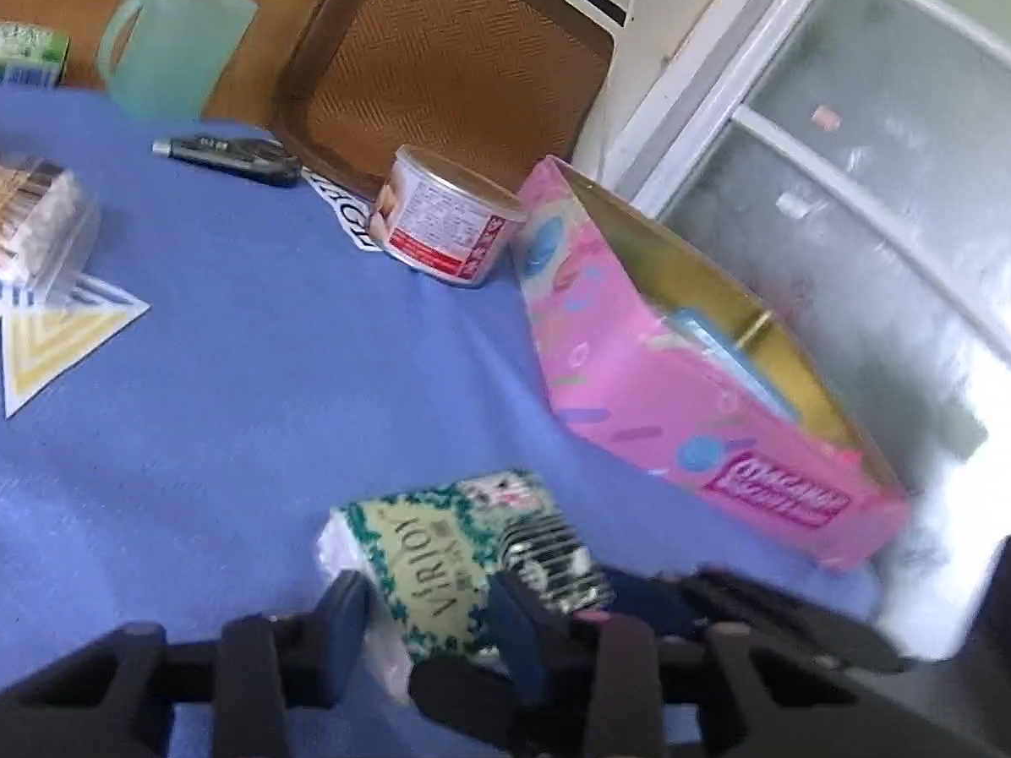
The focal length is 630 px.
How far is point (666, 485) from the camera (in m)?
0.32
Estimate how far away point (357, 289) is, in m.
0.30
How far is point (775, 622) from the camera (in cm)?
17.9
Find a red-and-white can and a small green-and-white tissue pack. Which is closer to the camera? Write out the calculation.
Red-and-white can: at (445, 216), depth ≈ 32.7 cm
Small green-and-white tissue pack: at (454, 562), depth ≈ 16.3 cm
Comparison: 16.3 < 32.7
Closer to the camera: small green-and-white tissue pack
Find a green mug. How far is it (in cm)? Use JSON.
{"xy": [170, 56], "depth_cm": 33.2}
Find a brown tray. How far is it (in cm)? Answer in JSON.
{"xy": [449, 46], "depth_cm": 49.8}
